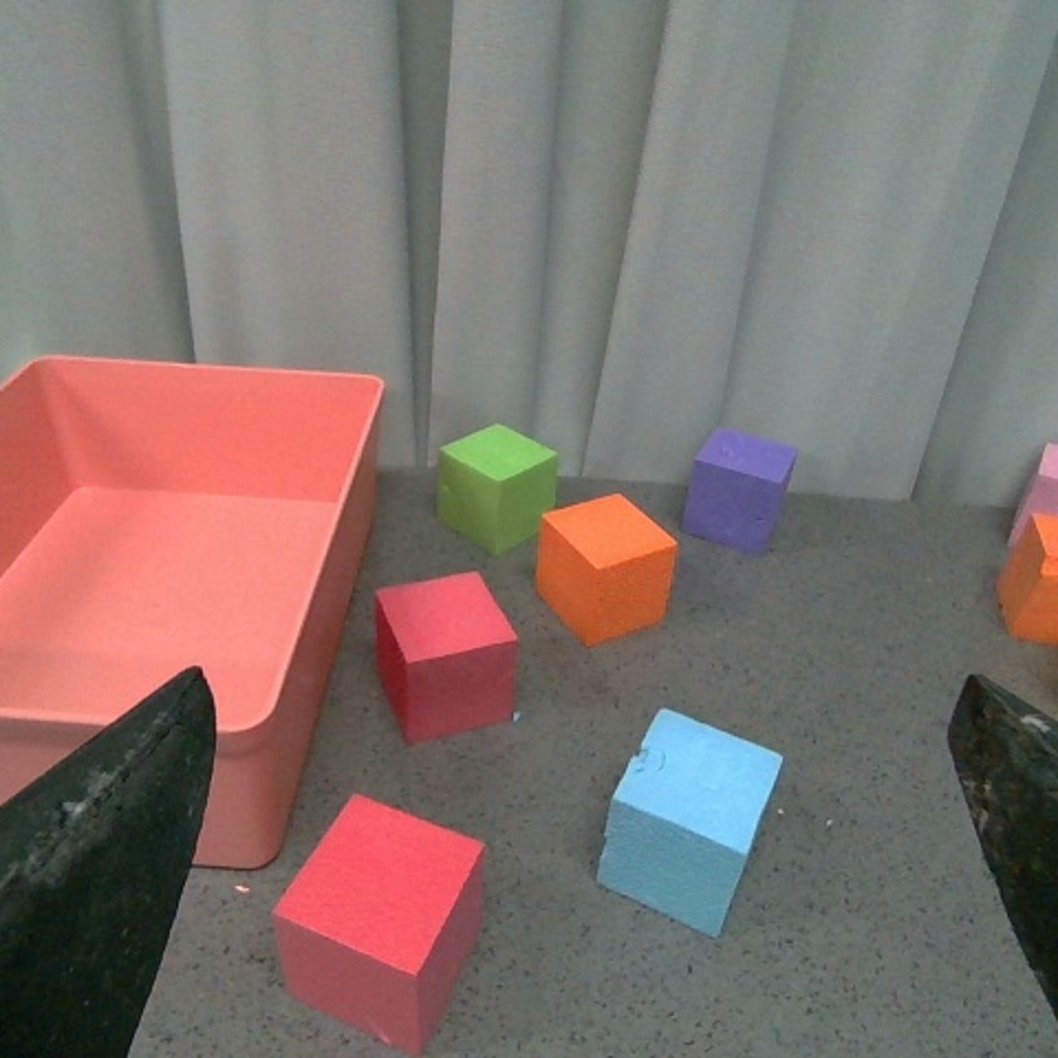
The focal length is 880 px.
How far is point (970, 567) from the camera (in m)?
0.636
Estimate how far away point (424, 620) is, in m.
0.454
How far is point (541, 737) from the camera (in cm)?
47.3
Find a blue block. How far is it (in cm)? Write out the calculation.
Location: (695, 792)
Opposite edges: (650, 906), (720, 732)
Size in pixels = √((720 − 650)² + (906 − 732)²) = 188 px
Real size ≈ 8.2 cm
Depth = focal length × real size ÷ size in pixels = 880 × 8.2 ÷ 188 = 38.4 cm
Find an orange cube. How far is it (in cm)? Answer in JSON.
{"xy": [607, 563], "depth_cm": 50.6}
